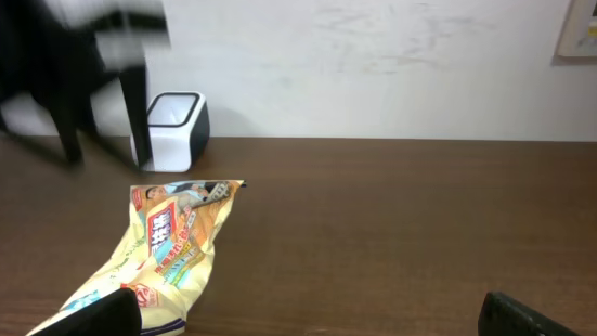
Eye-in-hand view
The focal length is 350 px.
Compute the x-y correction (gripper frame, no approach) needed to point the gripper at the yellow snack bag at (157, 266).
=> 0.133 m left, 0.126 m down
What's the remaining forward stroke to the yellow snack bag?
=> 0.176 m
